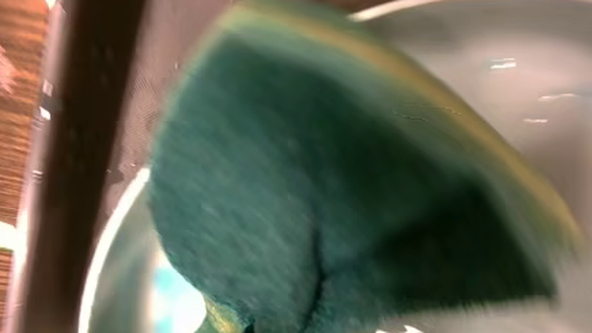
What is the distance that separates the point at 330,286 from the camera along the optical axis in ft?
0.262

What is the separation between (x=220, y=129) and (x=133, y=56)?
32 millimetres

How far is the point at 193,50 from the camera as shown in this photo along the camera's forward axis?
0.102 m

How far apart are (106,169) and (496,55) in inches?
3.77

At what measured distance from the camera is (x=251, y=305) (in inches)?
3.20

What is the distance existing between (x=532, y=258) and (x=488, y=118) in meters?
0.040

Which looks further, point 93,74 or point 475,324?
point 475,324

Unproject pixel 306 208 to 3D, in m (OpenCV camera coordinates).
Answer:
(0.002, 0.008, 0.082)

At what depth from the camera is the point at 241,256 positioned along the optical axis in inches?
3.27

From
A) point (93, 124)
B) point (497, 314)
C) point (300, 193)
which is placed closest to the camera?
point (300, 193)

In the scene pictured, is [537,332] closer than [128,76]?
No

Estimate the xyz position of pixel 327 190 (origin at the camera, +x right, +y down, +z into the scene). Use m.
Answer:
(0.006, 0.005, 0.083)

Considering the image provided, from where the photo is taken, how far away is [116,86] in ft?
0.337

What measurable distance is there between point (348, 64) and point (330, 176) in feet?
0.077

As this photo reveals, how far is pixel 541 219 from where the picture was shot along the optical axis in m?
0.114

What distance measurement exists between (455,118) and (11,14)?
0.331 feet

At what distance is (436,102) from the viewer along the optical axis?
0.097 meters

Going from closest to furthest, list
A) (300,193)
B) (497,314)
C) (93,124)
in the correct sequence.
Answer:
(300,193) < (93,124) < (497,314)

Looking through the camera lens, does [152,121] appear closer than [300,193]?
No

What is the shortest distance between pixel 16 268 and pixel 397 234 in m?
0.102

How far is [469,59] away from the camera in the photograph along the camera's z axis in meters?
0.101

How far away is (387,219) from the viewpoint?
0.084 m

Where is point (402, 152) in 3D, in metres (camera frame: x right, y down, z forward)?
(0.021, -0.003, 0.087)
